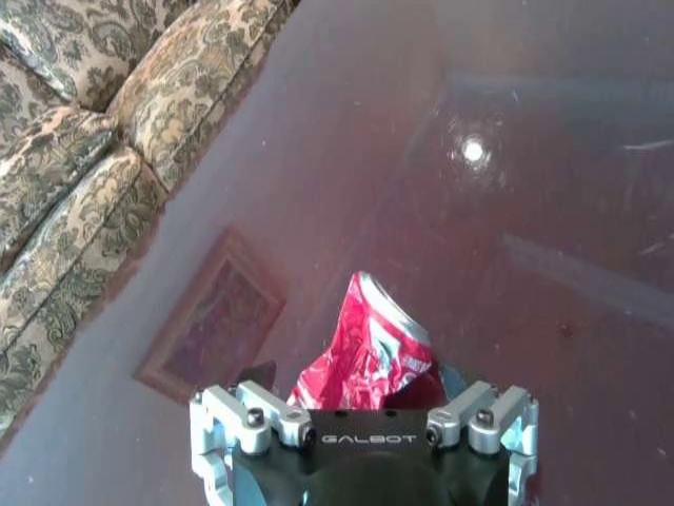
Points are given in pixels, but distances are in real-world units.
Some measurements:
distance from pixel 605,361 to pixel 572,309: 2.9 centimeters.
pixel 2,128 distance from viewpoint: 108.1 centimeters.
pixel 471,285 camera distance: 25.4 centimeters.
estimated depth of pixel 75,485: 36.9 centimeters.
